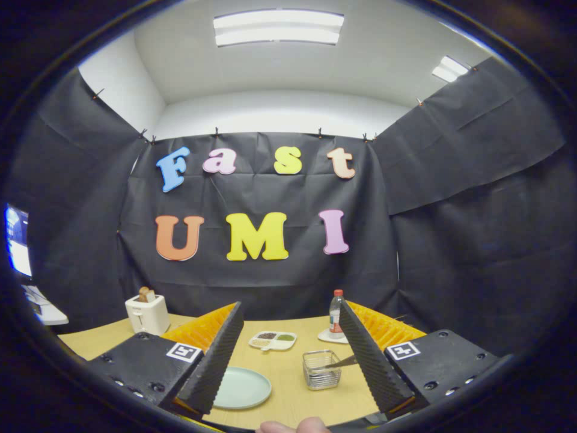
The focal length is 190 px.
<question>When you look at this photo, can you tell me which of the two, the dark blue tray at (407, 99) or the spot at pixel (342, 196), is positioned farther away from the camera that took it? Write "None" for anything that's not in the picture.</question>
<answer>None</answer>
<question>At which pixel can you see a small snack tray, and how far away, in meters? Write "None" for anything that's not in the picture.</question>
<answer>(273, 341), 0.6 m</answer>
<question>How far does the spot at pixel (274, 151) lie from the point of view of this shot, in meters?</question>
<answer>around 1.3 m</answer>
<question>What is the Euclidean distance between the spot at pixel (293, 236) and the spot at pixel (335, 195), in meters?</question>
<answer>around 0.4 m</answer>
